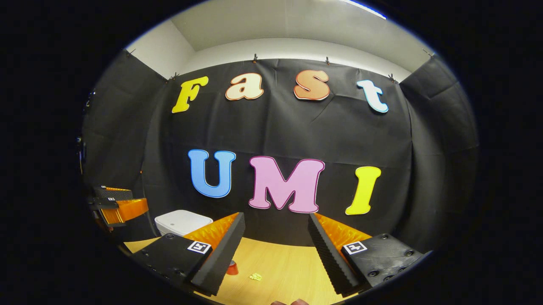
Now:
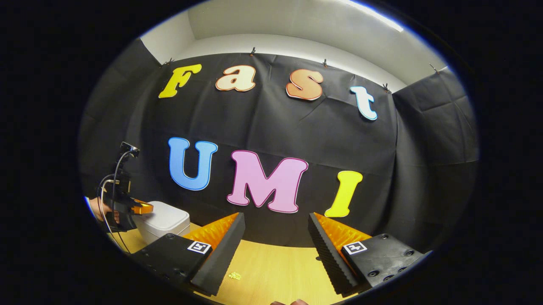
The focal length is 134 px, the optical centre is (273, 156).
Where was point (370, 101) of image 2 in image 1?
[379, 93]
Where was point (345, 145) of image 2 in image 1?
[359, 141]
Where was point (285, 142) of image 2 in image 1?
[300, 144]
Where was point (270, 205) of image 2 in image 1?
[291, 206]
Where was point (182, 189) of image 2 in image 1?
[205, 197]
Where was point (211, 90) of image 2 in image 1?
[222, 101]
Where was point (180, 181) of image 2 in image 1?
[202, 190]
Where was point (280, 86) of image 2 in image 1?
[287, 90]
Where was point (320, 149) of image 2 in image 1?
[335, 148]
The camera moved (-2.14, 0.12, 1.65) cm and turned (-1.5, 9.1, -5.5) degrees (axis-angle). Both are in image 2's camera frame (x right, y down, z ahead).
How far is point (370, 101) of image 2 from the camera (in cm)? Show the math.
Same point in image 1: (379, 93)
Lens distortion: too large to triangulate
Depth: about 61.3 cm
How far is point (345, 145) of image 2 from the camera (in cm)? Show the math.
Same point in image 1: (359, 141)
Lens distortion: too large to triangulate
Depth: about 60.5 cm
